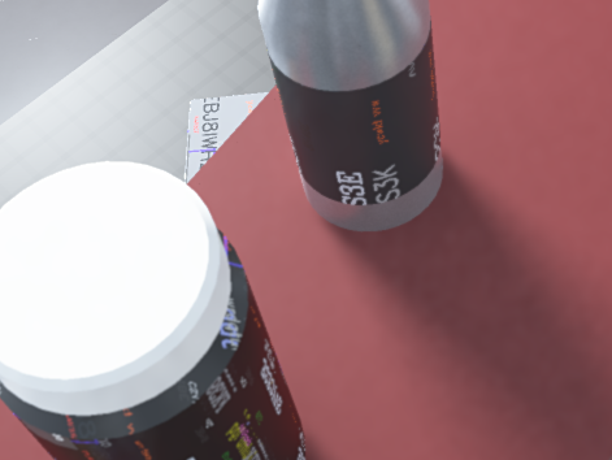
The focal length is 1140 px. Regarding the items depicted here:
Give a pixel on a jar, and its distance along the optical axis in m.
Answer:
(137,357), 0.224 m

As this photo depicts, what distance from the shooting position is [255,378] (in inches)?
10.25

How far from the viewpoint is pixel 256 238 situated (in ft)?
1.210

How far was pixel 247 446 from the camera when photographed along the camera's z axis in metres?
0.270

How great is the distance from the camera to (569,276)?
1.128 ft

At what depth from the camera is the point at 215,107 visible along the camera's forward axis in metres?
0.716

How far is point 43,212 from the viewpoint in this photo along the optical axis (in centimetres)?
24.7

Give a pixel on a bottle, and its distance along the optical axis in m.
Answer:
(351, 53), 0.296 m

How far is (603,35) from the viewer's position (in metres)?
0.393
